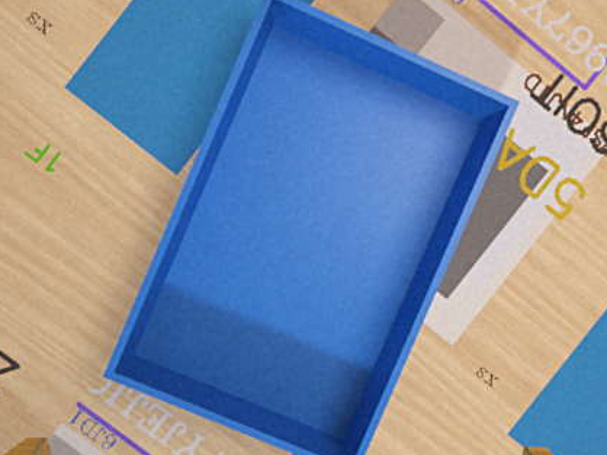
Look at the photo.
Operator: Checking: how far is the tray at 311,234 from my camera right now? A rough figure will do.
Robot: 26 cm
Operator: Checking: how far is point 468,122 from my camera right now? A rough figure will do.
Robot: 26 cm
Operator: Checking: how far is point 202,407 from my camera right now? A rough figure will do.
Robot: 23 cm
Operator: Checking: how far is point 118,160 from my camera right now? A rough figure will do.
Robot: 26 cm
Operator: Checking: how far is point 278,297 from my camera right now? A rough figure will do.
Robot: 26 cm
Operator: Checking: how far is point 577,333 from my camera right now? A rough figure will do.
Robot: 27 cm
